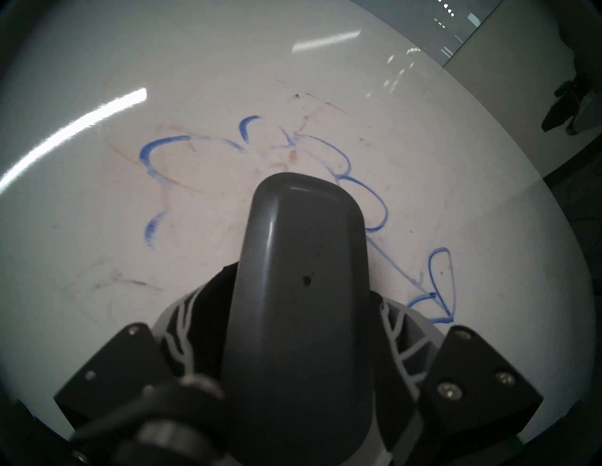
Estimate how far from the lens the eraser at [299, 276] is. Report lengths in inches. It's about 3.5 inches away.
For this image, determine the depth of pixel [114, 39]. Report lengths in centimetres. Roughly 14.6 centimetres.
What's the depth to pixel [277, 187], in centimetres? 10.7 centimetres or so.
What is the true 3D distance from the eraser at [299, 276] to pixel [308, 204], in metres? They're about 0.036 metres apart.
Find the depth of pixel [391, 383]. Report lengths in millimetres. Depth: 66 millimetres.
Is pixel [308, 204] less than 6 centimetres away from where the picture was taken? No
